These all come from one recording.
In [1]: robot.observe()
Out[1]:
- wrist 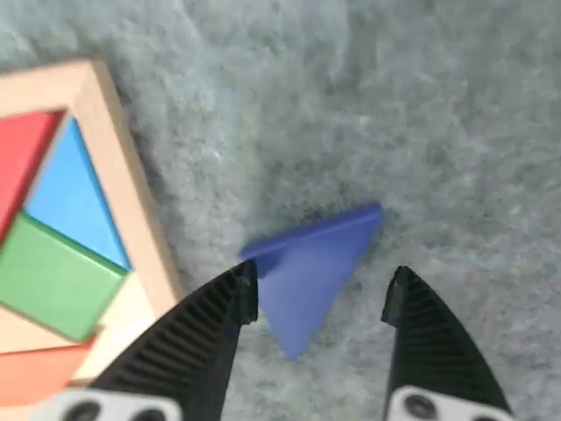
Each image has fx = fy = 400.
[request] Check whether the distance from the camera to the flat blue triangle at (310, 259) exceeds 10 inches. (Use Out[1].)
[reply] Nope.
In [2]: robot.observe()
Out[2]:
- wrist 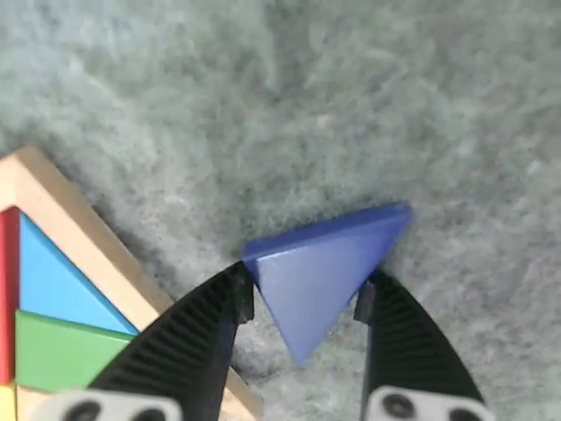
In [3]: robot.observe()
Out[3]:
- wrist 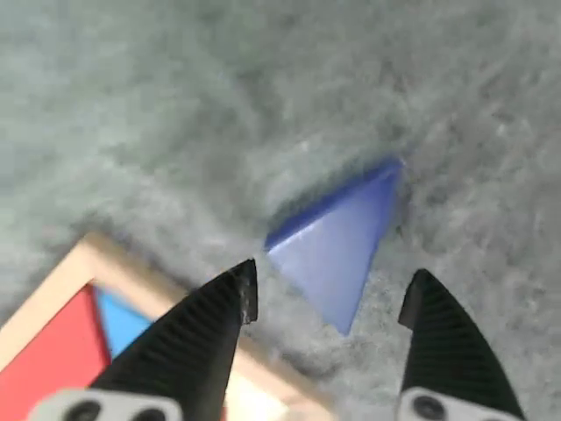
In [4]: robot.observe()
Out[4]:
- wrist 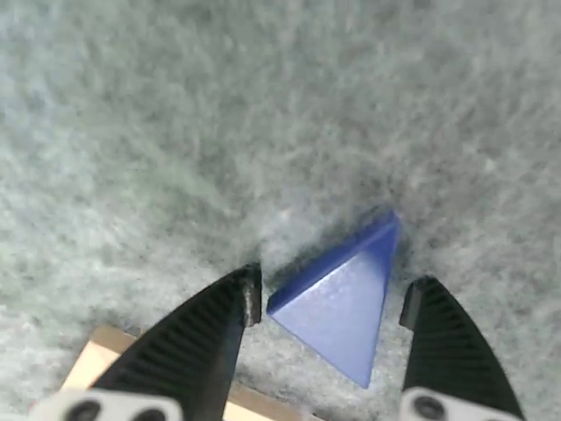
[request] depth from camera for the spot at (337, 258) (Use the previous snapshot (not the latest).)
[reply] 5.0 inches.
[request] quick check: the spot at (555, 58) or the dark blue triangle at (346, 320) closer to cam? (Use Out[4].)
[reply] The spot at (555, 58).
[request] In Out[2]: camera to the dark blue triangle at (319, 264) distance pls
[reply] 4.2 inches.
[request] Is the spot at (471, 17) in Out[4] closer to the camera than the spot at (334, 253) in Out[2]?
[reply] Yep.
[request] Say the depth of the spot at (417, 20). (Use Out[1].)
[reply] 4.1 inches.
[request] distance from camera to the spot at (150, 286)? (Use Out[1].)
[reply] 5.3 inches.
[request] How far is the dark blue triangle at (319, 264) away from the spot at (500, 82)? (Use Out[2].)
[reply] 2.4 inches.
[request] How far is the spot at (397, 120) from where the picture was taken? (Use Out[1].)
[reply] 4.5 inches.
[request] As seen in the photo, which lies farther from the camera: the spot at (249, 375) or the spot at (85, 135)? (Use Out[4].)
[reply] The spot at (249, 375).
